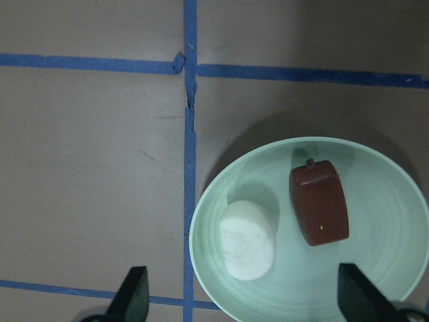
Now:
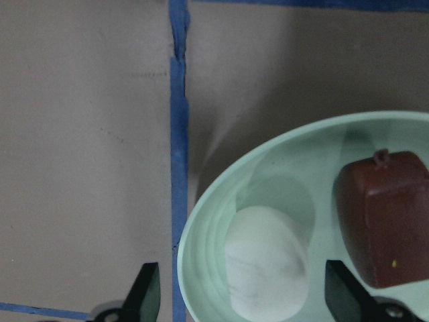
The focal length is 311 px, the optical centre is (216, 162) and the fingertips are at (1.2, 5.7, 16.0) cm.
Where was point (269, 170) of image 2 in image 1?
[247, 176]
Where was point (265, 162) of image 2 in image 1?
[244, 170]
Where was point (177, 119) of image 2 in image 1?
[189, 144]
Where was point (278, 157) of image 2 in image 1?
[252, 166]
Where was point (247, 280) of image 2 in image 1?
[234, 245]
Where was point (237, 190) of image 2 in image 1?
[228, 190]
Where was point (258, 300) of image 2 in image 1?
[242, 260]
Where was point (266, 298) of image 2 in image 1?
[247, 258]
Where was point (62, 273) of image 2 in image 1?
[102, 258]
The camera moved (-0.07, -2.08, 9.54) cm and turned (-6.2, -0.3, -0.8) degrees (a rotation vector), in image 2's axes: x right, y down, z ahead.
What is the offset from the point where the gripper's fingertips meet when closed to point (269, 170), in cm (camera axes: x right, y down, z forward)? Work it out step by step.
In image 1: (247, 176)
Lens distortion: small
With the camera's turn undone = (247, 176) rotated by (6.2, 0.3, 0.8) degrees = (249, 143)
Disparity in y = 143 - 170 = -27 px
Pixels from centre = 143 - 162 = -19 px
Depth = (focal length · move down - pixels from centre · move ahead) / disparity = (311 · (-2.08) - (-19) · 9.54) / (-27) = (-646.88 - (-181.26)) / (-27) = -465.62 / (-27) = 17.2 cm
Right of the camera = (x - centre x) · depth / focal length = (269 - 216) · 17.2 / 311 = 2.9 cm
Down from the camera = (y - centre y) · depth / focal length = (170 - 162) · 17.2 / 311 = 0.4 cm
From the fingertips = (right, down, depth) - fingertips = (2.9, 0.4, 17.2) - (1.2, 5.7, 16.0) = (1.7, -5.3, 1.2) cm
Between the fingers? no
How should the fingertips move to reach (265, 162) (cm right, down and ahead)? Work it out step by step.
In image 1: (244, 170)
Lens distortion: small
With the camera's turn undone = (244, 170) rotated by (6.2, 0.3, 0.8) degrees = (246, 137)
Disparity in y = 137 - 162 = -25 px
Pixels from centre = 137 - 162 = -25 px
Depth = (focal length · move down - pixels from centre · move ahead) / disparity = (311 · (-2.08) - (-25) · 9.54) / (-25) = (-646.88 - (-238.5)) / (-25) = -408.38 / (-25) = 16.3 cm
Right of the camera = (x - centre x) · depth / focal length = (265 - 216) · 16.3 / 311 = 2.6 cm
Down from the camera = (y - centre y) · depth / focal length = (162 - 162) · 16.3 / 311 = 0.0 cm
From the fingertips = (right, down, depth) - fingertips = (2.6, 0.0, 16.3) - (1.2, 5.7, 16.0) = (1.4, -5.7, 0.3) cm
Between the fingers? no
